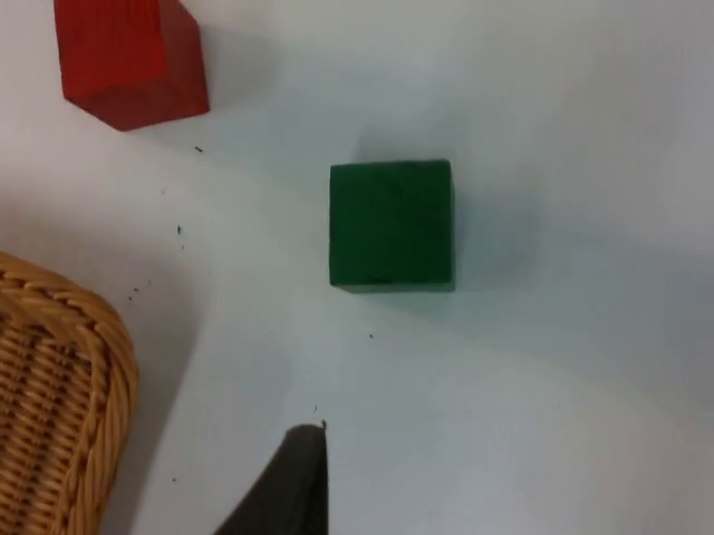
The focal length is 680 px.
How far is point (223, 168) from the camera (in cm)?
33.7
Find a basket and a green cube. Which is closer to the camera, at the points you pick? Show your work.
Basket: pixel (68, 367), depth ≈ 32.9 cm
Green cube: pixel (391, 206), depth ≈ 27.0 cm
Compare the depths: 27.0 < 32.9
Answer: green cube
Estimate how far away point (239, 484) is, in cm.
31.9
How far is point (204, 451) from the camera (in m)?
0.323
